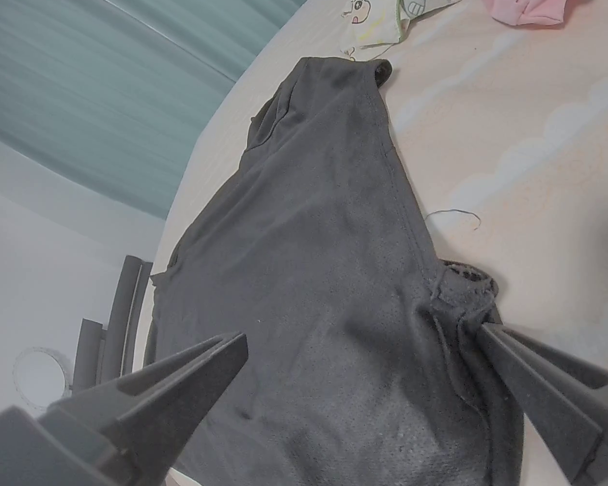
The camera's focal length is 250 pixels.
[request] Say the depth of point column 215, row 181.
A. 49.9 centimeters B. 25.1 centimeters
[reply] A. 49.9 centimeters
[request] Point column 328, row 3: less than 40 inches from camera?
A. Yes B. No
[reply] A. Yes
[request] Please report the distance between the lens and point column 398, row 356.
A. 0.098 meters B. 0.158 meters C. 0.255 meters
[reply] A. 0.098 meters
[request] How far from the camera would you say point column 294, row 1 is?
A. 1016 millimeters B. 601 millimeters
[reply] A. 1016 millimeters
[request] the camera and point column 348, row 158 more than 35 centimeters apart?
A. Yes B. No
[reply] B. No
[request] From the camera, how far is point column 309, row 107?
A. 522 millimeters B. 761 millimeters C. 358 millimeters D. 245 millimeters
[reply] D. 245 millimeters
